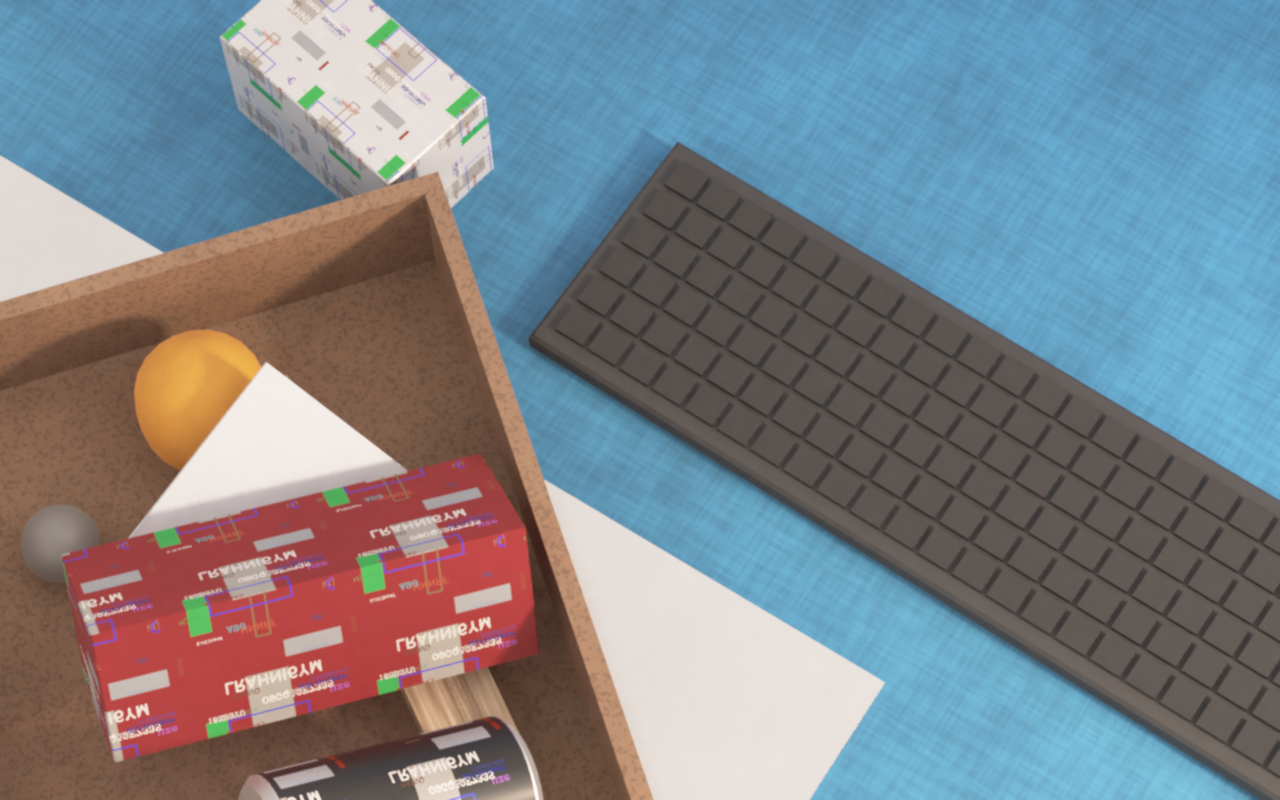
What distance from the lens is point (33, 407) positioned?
167.4cm

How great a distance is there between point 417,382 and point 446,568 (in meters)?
0.163

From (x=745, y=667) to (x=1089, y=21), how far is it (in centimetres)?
39.2

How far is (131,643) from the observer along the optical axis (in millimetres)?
1503

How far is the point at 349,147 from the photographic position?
164.9 centimetres

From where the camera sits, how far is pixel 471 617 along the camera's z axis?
5.101ft

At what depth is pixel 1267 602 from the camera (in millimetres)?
1615

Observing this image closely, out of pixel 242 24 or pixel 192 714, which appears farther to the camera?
pixel 242 24

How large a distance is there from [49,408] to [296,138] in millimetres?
180

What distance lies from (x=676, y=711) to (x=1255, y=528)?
0.944ft

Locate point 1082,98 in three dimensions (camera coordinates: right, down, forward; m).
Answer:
(0.224, -0.153, 1.739)

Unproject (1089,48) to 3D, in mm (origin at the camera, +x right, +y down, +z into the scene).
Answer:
(229, -179, 1751)

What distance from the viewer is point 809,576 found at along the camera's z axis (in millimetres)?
1639

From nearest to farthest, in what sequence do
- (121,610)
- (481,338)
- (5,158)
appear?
1. (121,610)
2. (481,338)
3. (5,158)

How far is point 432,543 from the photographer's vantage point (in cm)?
153.6

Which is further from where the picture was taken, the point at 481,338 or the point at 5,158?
the point at 5,158

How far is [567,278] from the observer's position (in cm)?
170.3
